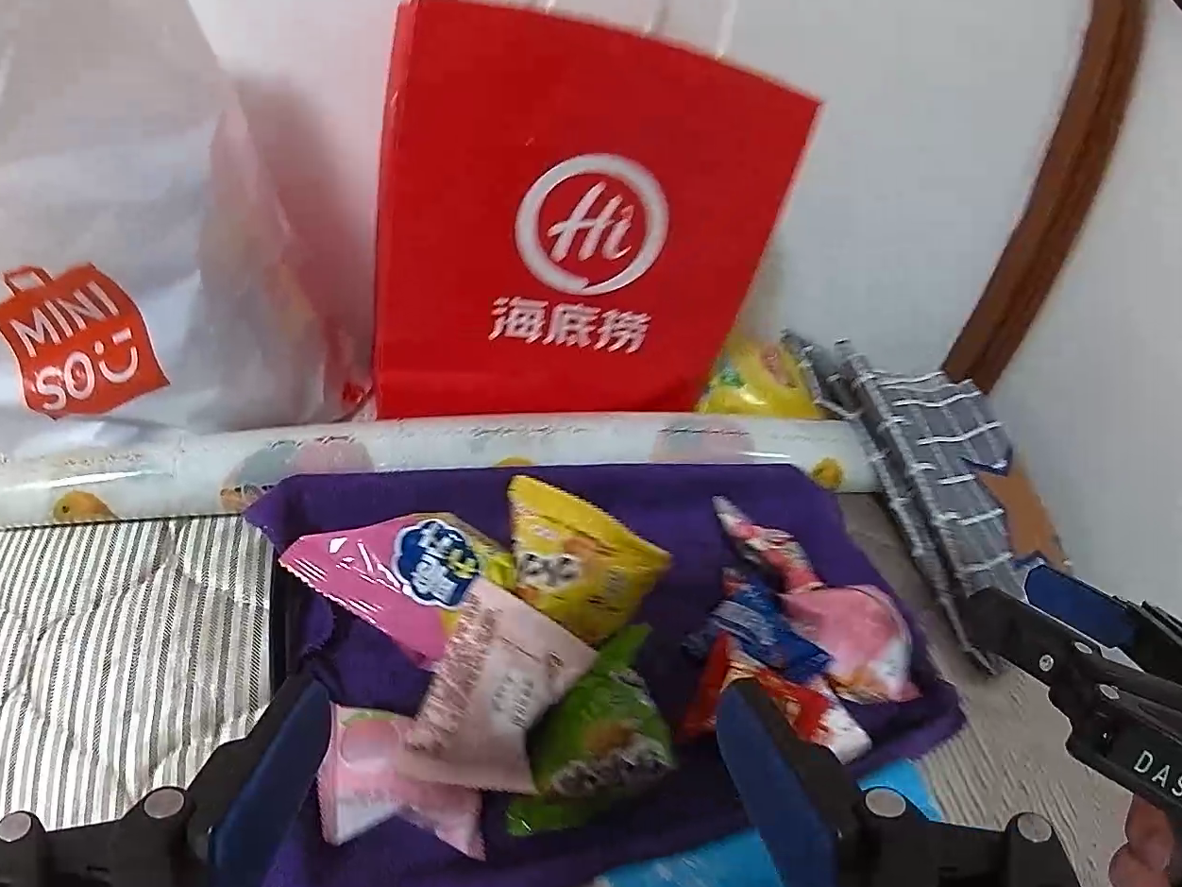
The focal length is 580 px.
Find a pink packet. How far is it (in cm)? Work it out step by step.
Position in the image: (510, 659)
Endpoints: (459, 784), (537, 611)
Span in the image = √((537 − 459)² + (784 − 611)²) = 190 px
Actual span ≈ 7.1 cm
Distance = focal length × actual span ÷ span in the image = 580 × 7.1 ÷ 190 = 21.7 cm
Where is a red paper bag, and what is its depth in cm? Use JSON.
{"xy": [582, 186], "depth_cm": 26.7}
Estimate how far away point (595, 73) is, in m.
0.219
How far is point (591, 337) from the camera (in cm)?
33.9
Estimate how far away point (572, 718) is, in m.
0.210
